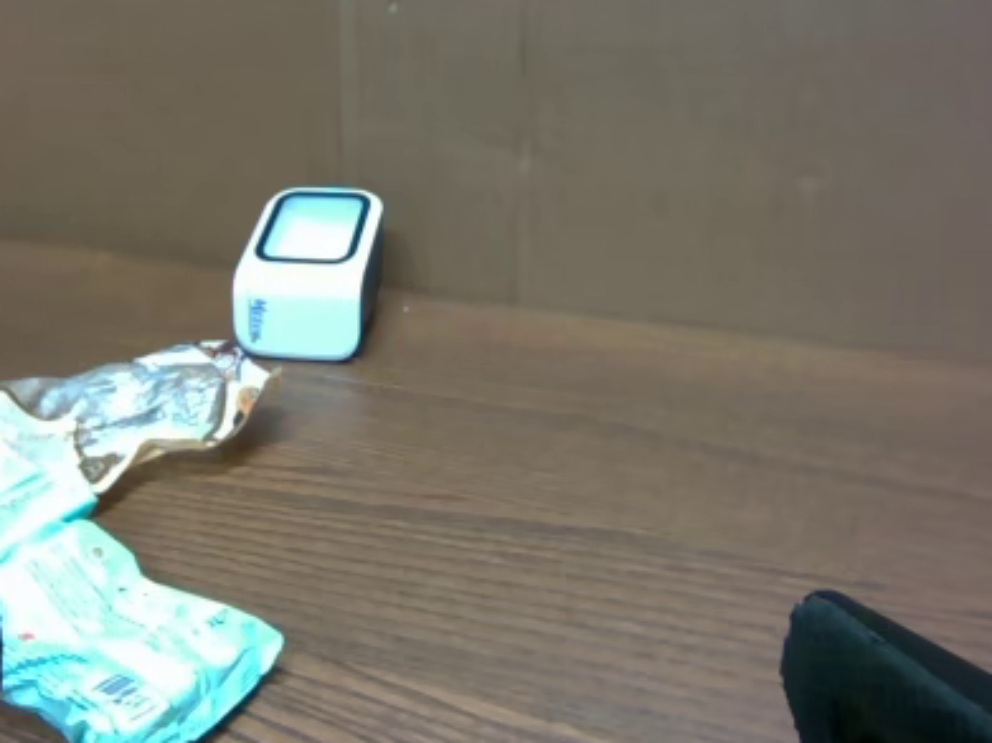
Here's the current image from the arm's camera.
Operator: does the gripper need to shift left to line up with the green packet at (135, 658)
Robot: Yes
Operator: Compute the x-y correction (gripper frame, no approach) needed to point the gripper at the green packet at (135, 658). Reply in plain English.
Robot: The sideways and vertical offset from the gripper's axis to the green packet at (135, 658) is 3.7 in left and 6.3 in down.
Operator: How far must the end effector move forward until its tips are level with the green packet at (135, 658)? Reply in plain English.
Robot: Ignoring sideways offset, the green packet at (135, 658) is ahead of the fingertips along the gripper's axis by 5.8 in.
